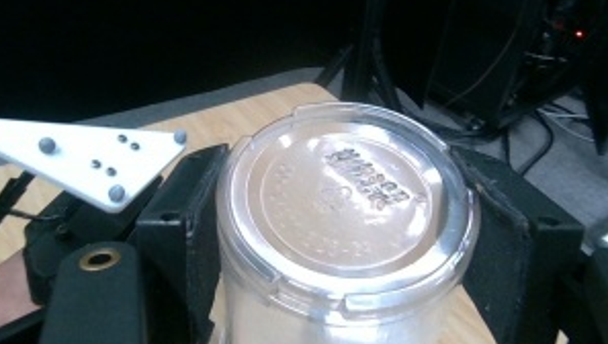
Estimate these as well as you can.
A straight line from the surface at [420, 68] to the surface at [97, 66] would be 1.07 metres long.
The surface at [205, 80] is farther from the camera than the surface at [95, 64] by 0.22 metres.
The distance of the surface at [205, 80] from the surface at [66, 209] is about 1.32 metres.
